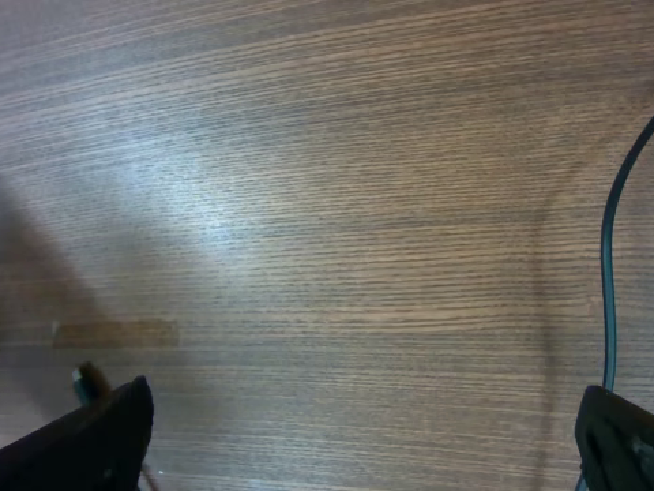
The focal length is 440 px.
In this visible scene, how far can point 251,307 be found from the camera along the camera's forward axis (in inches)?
9.39

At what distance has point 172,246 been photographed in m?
0.251

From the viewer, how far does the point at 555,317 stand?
0.193 meters

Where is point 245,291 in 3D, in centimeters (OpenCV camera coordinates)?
(-4.2, 2.4, 23.9)

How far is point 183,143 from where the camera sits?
24.5 cm

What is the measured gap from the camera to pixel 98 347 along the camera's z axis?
0.270m

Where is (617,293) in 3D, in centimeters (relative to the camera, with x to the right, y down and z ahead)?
(12.9, 2.1, 18.4)

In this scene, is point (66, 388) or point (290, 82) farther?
point (66, 388)

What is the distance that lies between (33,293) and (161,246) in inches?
3.75

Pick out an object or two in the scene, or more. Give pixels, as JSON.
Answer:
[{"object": "cable", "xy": [609, 259]}]

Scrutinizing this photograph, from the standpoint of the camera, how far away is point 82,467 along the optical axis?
76 mm

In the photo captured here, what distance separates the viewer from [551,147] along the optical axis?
0.620 ft

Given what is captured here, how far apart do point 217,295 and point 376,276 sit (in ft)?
0.290

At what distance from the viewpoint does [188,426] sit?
0.837ft

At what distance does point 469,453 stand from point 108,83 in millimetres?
274

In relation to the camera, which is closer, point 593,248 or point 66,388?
point 593,248

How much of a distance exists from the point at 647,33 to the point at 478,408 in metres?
0.182

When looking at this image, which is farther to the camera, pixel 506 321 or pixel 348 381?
pixel 348 381
